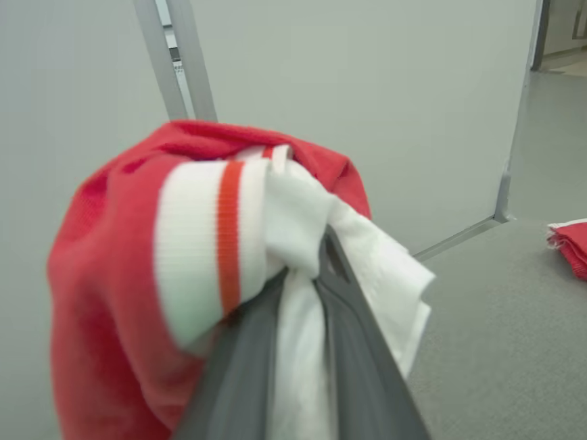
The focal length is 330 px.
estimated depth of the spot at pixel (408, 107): 799 millimeters.
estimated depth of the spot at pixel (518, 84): 958 millimeters.
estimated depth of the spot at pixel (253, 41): 580 millimeters.
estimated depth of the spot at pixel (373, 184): 835 millimeters.
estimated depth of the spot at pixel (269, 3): 566 millimeters.
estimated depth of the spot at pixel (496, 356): 417 millimeters.
